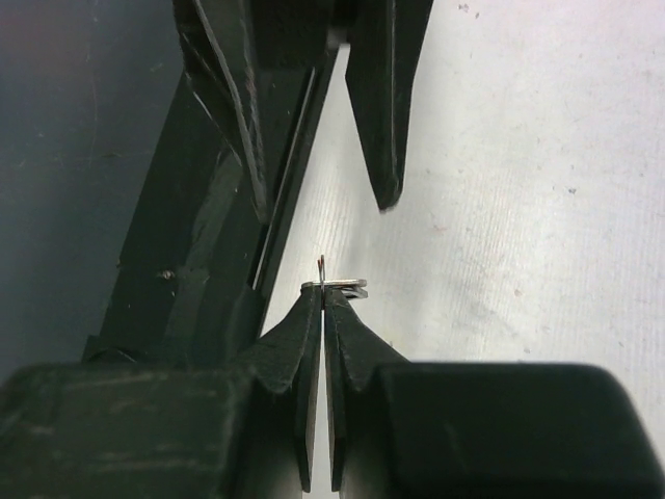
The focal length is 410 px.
The spot at pixel (336, 24) or the spot at pixel (142, 175), farther from camera?
A. the spot at pixel (142, 175)
B. the spot at pixel (336, 24)
A
How far are the spot at pixel (154, 209) and the spot at pixel (610, 368) from each other?
A. 0.402 m
B. 0.765 m
C. 0.111 m
D. 0.212 m
A
Depth-wise, which is further back, the spot at pixel (154, 209) or the spot at pixel (91, 398)?
A. the spot at pixel (91, 398)
B. the spot at pixel (154, 209)
B
Tell me how far it is between the spot at pixel (517, 285) and the spot at pixel (142, 175).
A. 0.634 m
B. 0.355 m
B
Which one is closer up, the spot at pixel (296, 315) or the spot at pixel (610, 368)?
A. the spot at pixel (296, 315)
B. the spot at pixel (610, 368)
A
How far does the spot at pixel (517, 285) lie from the point of view of this shot?
A. 0.160 m
B. 0.315 m
B
What is the direct line distance between the spot at pixel (296, 315) and the spot at pixel (91, 398)?
A. 0.117 m
B. 0.083 m
B
